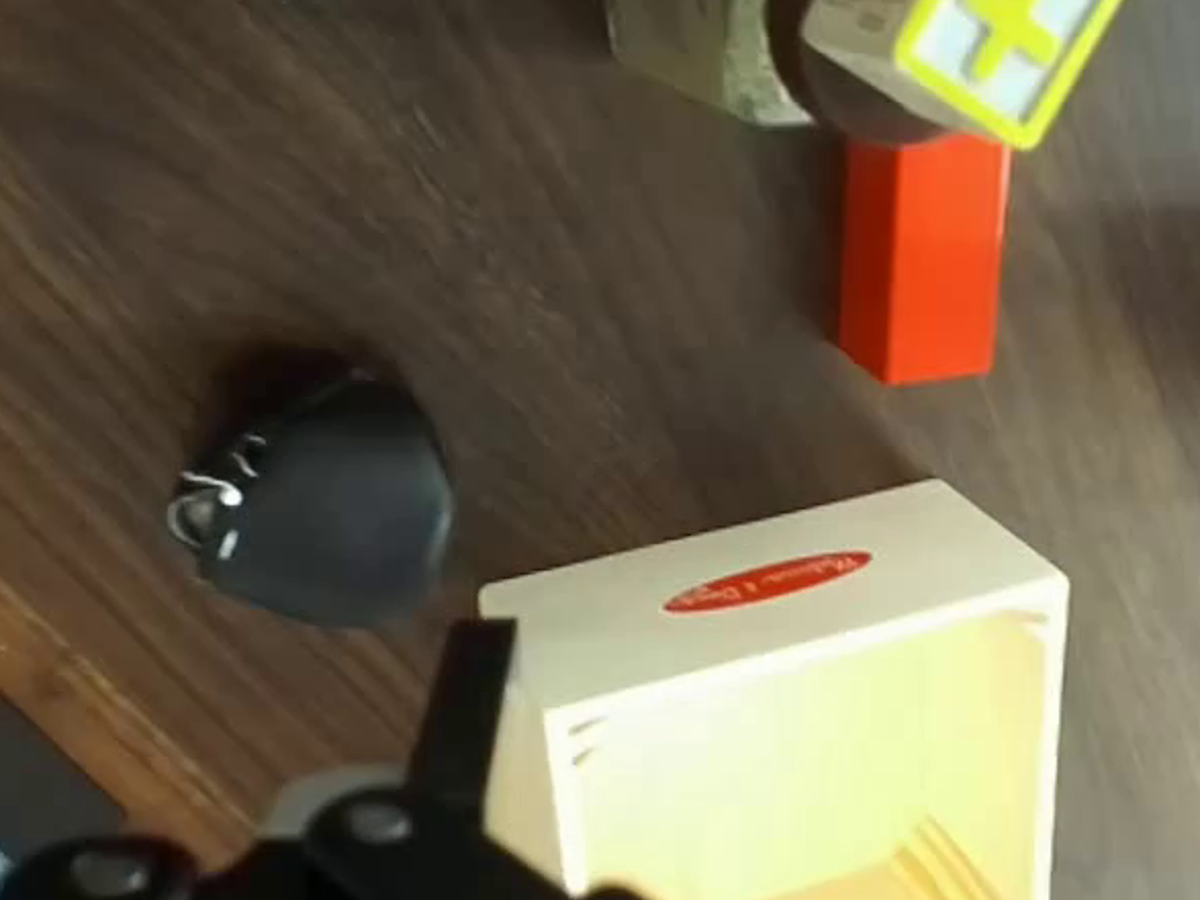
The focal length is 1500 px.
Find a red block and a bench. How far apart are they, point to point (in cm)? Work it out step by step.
Red block: at (918, 271), depth ≈ 34.9 cm
Bench: at (561, 240), depth ≈ 35.0 cm
Gap across the image ≈ 8.4 cm
Depth gap = 35.0 - 34.9 = 0.1 cm
Straight-line distance = √(gap across the image² + depth gap²) = √(8.4² + 0.1²) = 8.4 cm
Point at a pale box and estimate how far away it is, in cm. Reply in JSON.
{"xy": [910, 555], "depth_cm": 37.7}
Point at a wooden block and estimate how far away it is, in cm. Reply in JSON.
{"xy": [988, 13], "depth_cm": 20.3}
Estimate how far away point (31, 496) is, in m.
0.332
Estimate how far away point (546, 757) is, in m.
0.326
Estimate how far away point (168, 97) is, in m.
0.308
